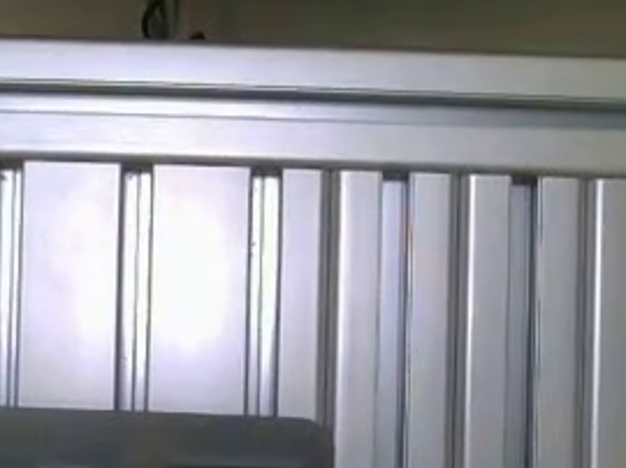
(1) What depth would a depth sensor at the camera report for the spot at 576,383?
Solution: approximately 292 millimeters
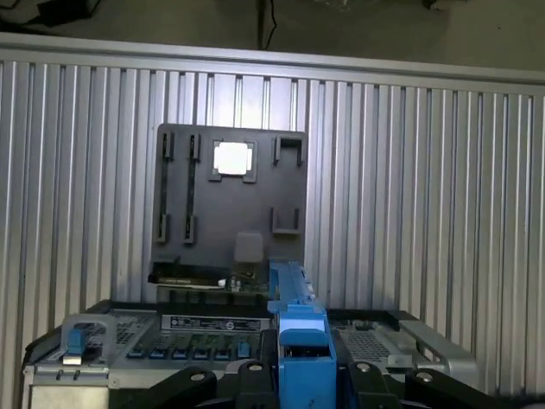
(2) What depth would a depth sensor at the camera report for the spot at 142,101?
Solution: approximately 468 millimeters
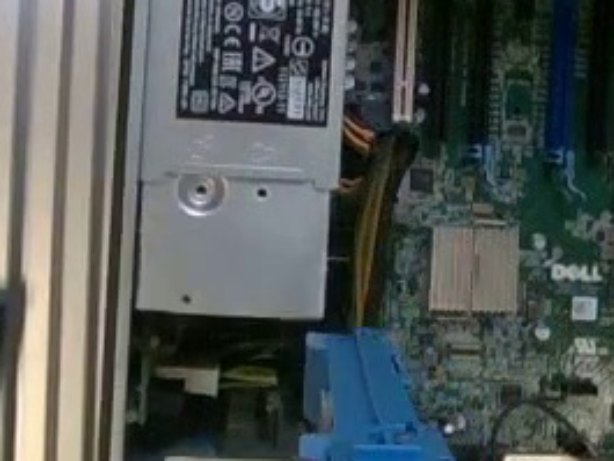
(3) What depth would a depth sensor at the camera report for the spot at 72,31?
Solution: approximately 459 millimeters
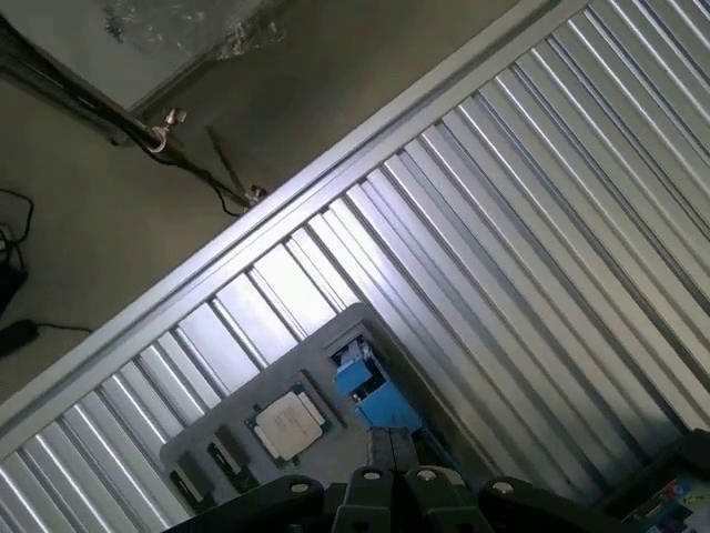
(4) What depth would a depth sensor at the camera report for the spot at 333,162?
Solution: approximately 364 millimeters
